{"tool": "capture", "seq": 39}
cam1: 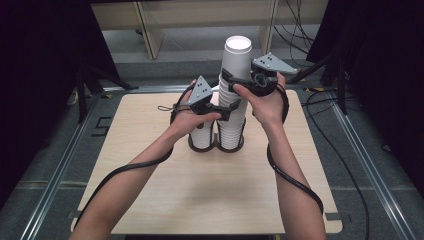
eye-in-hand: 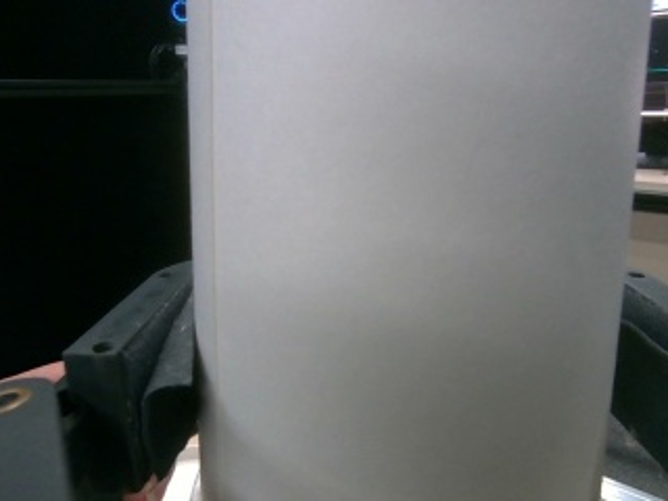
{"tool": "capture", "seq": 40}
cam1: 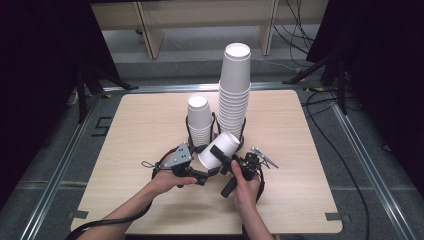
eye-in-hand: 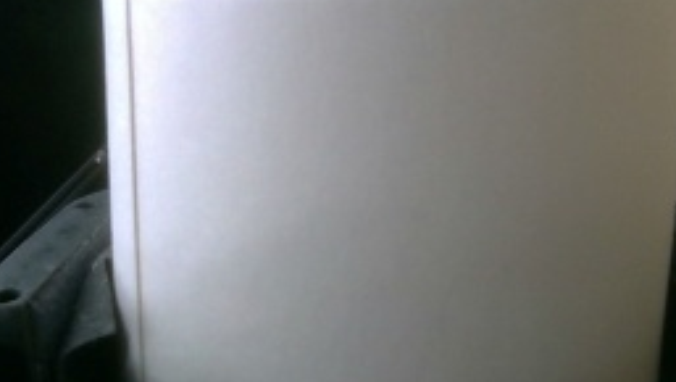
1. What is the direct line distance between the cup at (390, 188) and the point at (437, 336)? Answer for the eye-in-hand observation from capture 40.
1.6cm.
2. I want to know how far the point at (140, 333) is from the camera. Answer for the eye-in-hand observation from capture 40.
6.4cm.
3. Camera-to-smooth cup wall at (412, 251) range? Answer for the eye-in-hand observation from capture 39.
5.4cm.
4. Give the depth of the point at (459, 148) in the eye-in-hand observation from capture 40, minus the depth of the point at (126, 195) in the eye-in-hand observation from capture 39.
-137.8cm.
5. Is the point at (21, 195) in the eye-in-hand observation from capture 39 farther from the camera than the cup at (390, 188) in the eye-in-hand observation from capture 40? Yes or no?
Yes.
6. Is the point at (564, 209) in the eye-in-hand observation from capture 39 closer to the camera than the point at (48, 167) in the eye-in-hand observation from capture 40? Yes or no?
Yes.
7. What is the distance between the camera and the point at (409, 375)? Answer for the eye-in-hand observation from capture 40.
6.0cm.
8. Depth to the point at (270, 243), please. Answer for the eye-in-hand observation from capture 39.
5.8cm.
